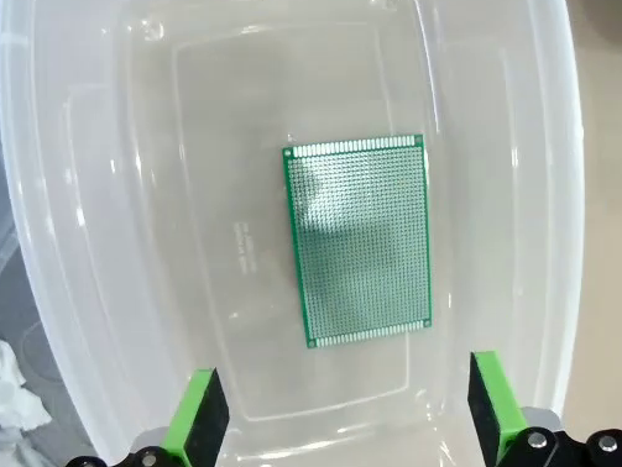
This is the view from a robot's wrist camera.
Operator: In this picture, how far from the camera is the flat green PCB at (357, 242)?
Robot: 256 millimeters.
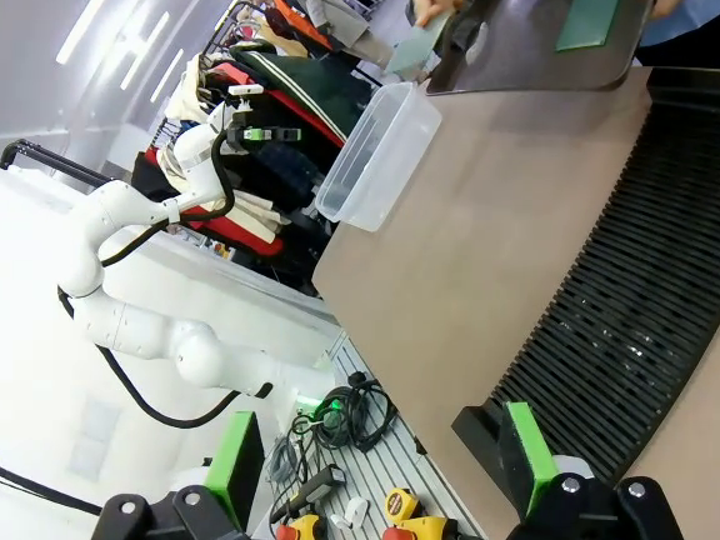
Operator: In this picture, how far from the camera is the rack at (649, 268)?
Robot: 367 millimeters.
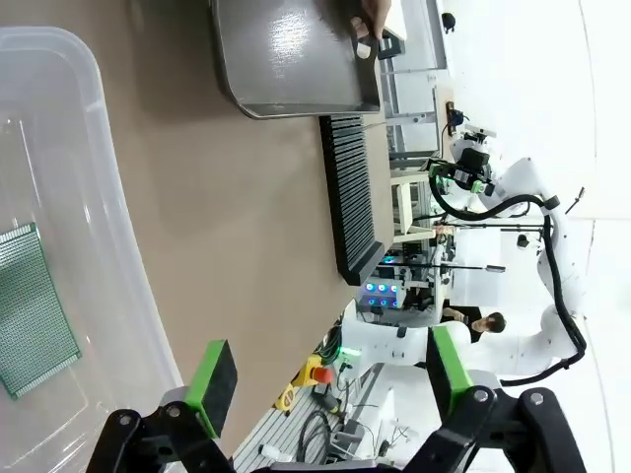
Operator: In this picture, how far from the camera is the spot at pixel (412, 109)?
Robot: 3743 millimeters.
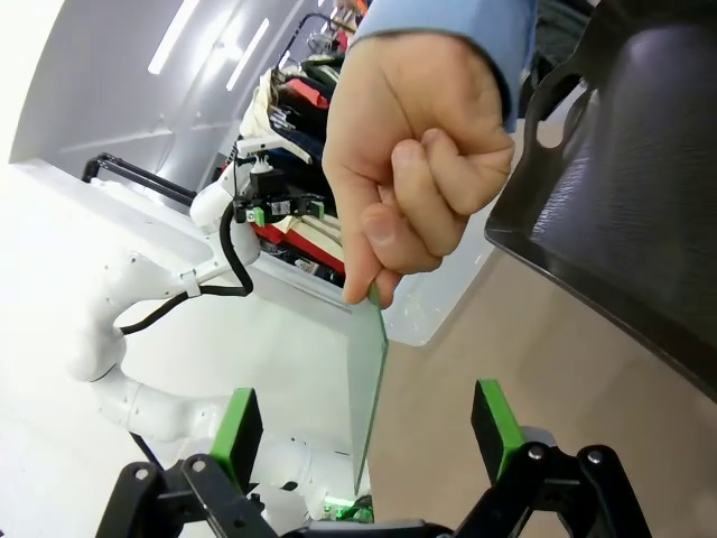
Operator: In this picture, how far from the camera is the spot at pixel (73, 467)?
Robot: 2074 millimeters.
